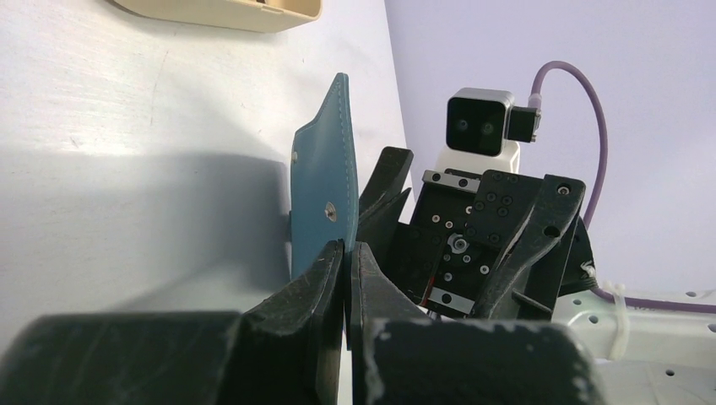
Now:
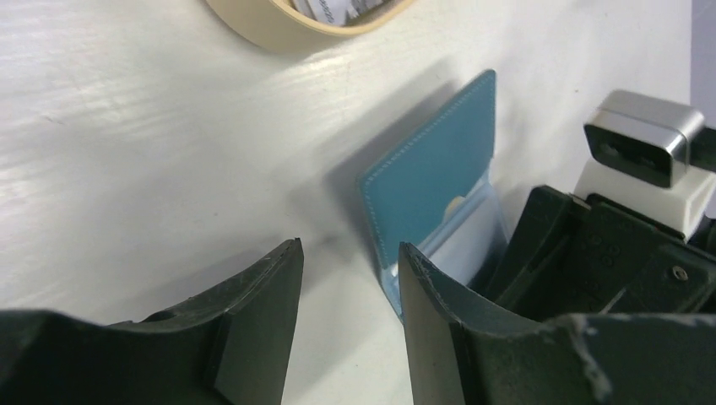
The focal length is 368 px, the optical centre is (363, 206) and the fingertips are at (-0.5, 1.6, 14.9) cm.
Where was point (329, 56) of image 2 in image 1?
[149, 28]
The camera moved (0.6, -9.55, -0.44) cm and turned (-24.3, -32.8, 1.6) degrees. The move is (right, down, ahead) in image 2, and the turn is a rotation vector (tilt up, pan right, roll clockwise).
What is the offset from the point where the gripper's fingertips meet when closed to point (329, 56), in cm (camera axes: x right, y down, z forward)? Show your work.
Match in image 1: (149, 28)
Lens distortion: small
Without the rotation = (149, 28) rotated by (24.3, 32.8, -1.6) degrees = (347, -166)
Shift in y = -166 − 56 = -222 px
Pixels from centre = -166 − 206 = -372 px
Depth = (focal length × move down − pixels from centre × move ahead) ÷ shift = (368 × (-9.55) − (-372) × (-0.44)) ÷ (-222) = (-3514.4 − 163.68) ÷ (-222) = -3678.08 ÷ (-222) = 16.6 cm
Right of the camera = (x − centre x) × depth ÷ focal length = (329 − 363) × 16.6 ÷ 368 = -1.5 cm
Down from the camera = (y − centre y) × depth ÷ focal length = (56 − 206) × 16.6 ÷ 368 = -6.8 cm
Offset = (right, down, depth) − fingertips = (-1.5, -6.8, 16.6) − (-0.5, 1.6, 14.9) = (-1.0, -8.4, 1.7) cm
Between the fingers? no
